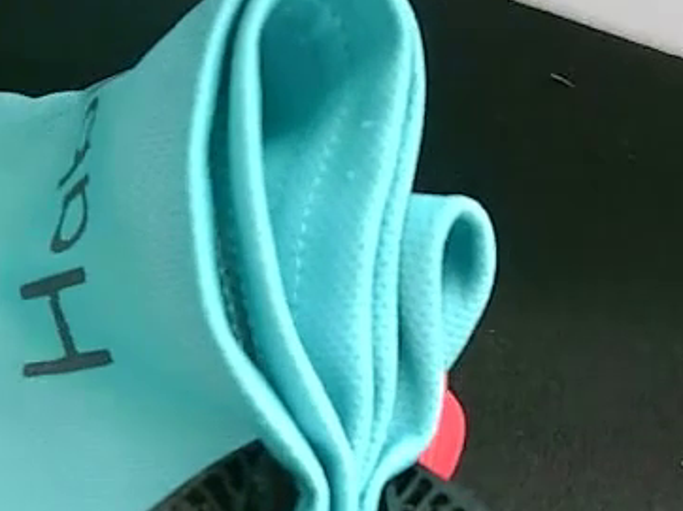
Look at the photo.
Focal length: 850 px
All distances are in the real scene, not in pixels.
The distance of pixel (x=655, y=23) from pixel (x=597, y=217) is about 74 millimetres.
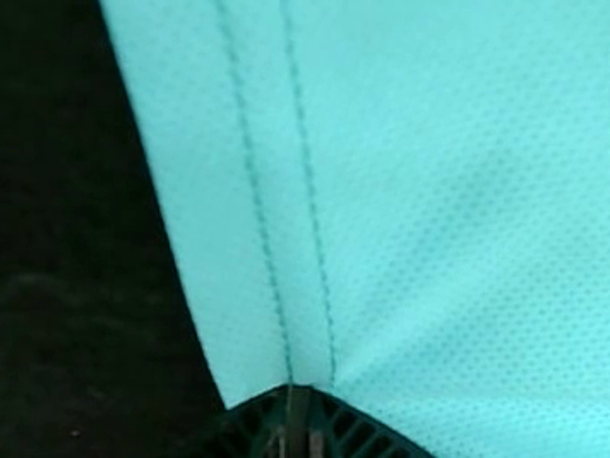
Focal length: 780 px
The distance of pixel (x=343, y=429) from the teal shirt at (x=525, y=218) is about 39 millimetres.
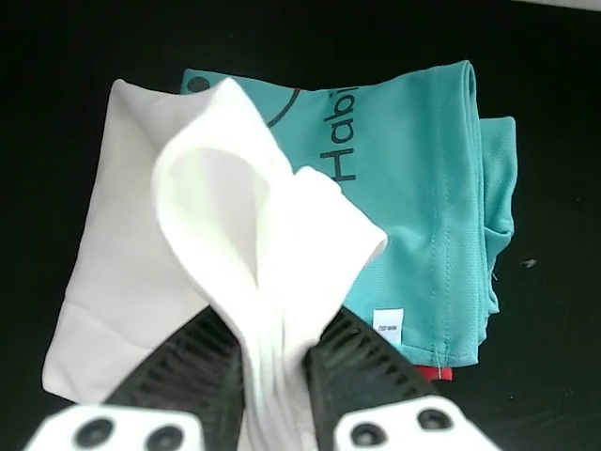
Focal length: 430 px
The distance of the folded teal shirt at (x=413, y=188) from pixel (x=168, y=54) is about 176 millimetres.
